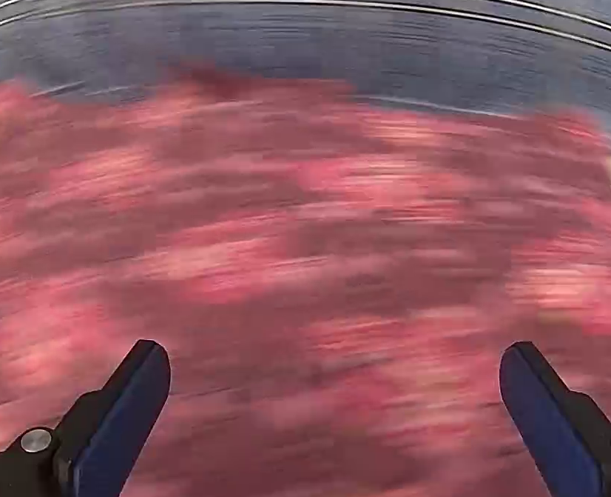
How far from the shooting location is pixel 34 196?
24.9 centimetres

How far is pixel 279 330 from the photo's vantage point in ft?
0.554

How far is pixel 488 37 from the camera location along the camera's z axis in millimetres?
269

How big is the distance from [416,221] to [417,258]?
0.025 meters

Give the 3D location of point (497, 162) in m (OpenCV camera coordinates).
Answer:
(0.114, -0.050, 0.248)

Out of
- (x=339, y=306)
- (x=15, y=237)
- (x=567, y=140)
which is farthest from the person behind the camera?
(x=567, y=140)

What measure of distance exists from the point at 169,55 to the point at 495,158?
230mm

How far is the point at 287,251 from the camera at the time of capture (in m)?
0.200

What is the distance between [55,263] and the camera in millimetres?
206

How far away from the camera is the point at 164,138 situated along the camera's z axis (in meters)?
0.276

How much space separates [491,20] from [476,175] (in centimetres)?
12.1

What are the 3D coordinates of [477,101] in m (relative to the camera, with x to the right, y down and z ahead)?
(0.122, -0.103, 0.294)

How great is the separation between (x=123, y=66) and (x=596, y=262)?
33.1cm

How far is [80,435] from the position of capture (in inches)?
2.90

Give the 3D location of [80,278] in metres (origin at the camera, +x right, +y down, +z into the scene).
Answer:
(-0.107, 0.016, 0.197)

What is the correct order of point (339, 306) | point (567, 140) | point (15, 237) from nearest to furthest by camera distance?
point (339, 306) < point (15, 237) < point (567, 140)

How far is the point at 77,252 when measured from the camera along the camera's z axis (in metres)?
0.210

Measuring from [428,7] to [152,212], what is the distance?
218 mm

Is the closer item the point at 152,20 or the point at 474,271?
the point at 474,271

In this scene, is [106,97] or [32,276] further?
[106,97]

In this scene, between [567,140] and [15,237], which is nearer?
[15,237]

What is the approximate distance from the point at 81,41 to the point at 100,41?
1.7cm

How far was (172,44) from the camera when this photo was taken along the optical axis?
0.936 ft
